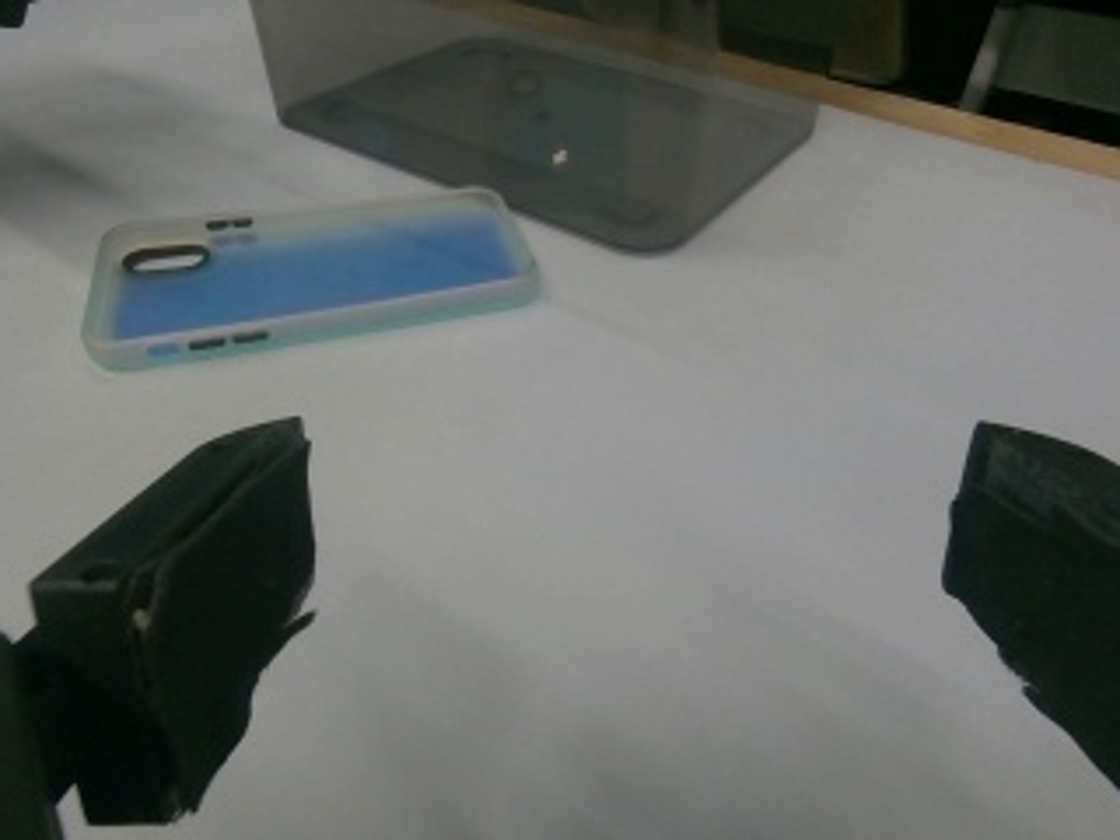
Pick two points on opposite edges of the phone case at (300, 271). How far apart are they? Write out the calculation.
Real span ≈ 15.4 cm
Opposite edges: (90, 303), (522, 238)
Span in the image = √((522 − 90)² + (303 − 238)²) = 437 px
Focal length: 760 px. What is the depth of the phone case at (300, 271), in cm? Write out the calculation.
Depth = focal length × real span / span in the image = 760 × 15.4 / 437 = 26.8 cm
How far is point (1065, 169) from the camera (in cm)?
35.1
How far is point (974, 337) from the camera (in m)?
0.254
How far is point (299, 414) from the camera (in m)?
0.223
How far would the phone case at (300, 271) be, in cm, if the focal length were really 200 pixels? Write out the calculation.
Depth = focal length × real span / span in the image = 200 × 15.4 / 437 = 7.0 cm
